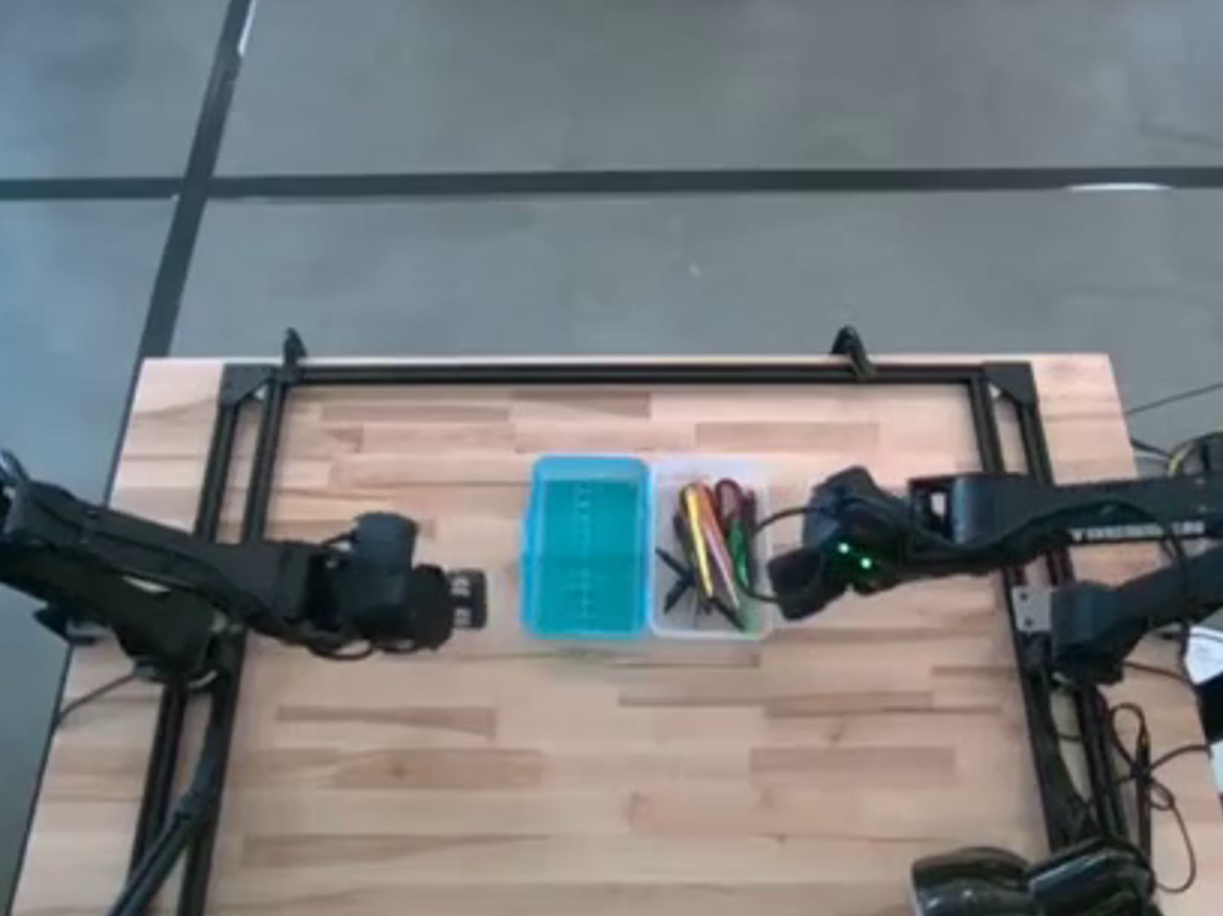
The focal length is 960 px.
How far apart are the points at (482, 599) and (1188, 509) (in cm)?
58.4
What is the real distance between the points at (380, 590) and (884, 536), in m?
0.419
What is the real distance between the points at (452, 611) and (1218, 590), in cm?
65.6
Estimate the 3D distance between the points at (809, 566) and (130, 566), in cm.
57.2
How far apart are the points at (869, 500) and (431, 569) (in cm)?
42.5
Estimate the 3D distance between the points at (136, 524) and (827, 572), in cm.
59.3
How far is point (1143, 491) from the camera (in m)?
0.709
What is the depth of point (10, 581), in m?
0.766
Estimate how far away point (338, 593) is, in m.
0.799
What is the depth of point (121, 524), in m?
0.717
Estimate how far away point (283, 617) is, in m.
0.760
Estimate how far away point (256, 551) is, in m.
0.766
